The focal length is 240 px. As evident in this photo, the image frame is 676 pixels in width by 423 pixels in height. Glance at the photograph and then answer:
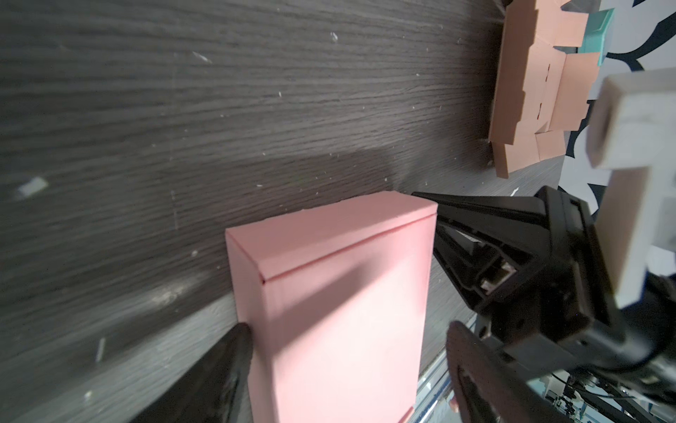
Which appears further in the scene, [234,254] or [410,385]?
[410,385]

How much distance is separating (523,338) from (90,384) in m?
0.184

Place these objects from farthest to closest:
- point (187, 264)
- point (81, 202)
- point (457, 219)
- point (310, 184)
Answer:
1. point (457, 219)
2. point (310, 184)
3. point (187, 264)
4. point (81, 202)

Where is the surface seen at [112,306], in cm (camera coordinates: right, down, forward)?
(-8.5, 3.5, 8.5)

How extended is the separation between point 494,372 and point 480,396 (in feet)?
0.051

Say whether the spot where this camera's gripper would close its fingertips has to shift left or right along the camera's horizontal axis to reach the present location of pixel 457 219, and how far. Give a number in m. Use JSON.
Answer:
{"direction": "right", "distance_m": 0.070}

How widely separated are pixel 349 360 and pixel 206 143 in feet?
0.360

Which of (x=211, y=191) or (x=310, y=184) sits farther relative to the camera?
(x=310, y=184)

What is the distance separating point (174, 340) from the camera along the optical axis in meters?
0.101

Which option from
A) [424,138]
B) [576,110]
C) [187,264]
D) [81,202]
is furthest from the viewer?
[576,110]

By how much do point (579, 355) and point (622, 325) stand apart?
0.068 ft

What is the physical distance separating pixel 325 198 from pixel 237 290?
61mm

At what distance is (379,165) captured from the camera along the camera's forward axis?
0.155 meters

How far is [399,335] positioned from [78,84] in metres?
0.165

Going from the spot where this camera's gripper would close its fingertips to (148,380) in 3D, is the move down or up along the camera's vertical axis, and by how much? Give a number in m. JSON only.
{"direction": "down", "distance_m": 0.018}

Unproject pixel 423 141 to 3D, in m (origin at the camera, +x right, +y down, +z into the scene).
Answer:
(0.058, -0.042, 0.178)

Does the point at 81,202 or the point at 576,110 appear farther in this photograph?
the point at 576,110

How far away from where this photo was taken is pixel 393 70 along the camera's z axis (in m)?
0.144

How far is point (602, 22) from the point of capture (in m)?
0.351

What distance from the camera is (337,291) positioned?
0.098m

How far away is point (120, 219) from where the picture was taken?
0.081 m

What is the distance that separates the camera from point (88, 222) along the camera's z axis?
0.077 metres

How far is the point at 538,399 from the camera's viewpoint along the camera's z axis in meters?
0.058

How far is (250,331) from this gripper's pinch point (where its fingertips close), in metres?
0.039

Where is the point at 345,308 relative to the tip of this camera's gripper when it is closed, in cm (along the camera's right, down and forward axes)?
(0.0, -0.8, 0.8)

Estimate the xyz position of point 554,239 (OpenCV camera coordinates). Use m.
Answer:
(0.108, 0.019, 0.123)

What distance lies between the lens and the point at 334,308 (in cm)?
9.8
